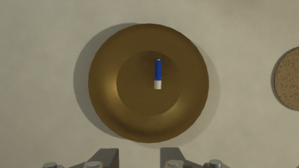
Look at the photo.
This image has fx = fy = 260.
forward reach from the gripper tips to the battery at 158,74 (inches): 10.8
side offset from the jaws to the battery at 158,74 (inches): right 0.2
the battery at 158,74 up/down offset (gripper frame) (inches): up 0.8
